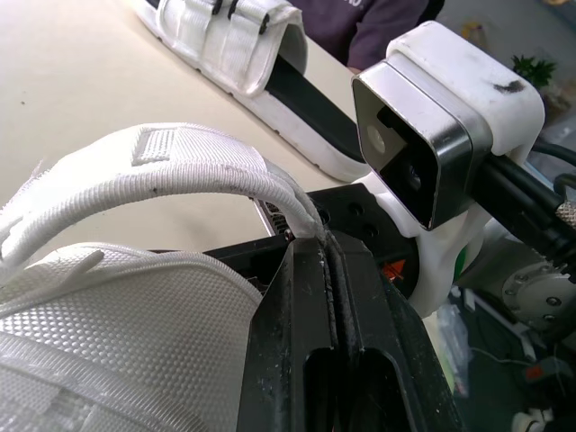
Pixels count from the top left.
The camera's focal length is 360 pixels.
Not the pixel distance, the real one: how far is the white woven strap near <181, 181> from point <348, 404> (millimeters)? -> around 49 mm
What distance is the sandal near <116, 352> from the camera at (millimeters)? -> around 75 mm
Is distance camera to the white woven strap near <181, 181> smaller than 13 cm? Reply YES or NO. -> YES
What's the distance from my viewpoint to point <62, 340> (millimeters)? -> around 71 mm
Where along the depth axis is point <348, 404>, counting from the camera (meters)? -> around 0.059 m
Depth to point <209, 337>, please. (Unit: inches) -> around 3.4 in
